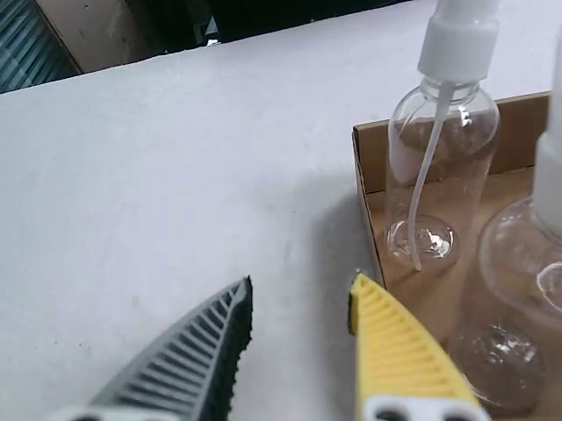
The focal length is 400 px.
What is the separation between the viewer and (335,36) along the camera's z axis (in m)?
0.495

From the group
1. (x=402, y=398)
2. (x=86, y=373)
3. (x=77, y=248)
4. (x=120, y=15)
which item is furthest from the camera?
(x=120, y=15)

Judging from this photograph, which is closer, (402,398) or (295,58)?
(402,398)

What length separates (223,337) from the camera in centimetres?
10.3

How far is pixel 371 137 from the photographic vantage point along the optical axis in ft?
0.919

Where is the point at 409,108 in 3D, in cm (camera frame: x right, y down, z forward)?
(6.2, -5.1, 19.3)

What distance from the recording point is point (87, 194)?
0.397 metres

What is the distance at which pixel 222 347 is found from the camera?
10.0cm

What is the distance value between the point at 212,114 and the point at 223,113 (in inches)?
0.53

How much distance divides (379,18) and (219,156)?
284 mm

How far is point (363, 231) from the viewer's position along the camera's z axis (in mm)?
302

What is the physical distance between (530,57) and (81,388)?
1.585 feet

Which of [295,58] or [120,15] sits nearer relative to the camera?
[295,58]

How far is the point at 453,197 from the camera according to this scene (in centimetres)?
21.4

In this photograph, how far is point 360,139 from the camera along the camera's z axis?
0.925 feet

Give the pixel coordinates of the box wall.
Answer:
(369, 202)

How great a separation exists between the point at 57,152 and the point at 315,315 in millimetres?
367

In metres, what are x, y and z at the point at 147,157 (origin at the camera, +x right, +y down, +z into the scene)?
(-0.140, -0.058, 0.416)

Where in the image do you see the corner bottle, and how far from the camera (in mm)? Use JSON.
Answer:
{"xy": [438, 149], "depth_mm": 188}
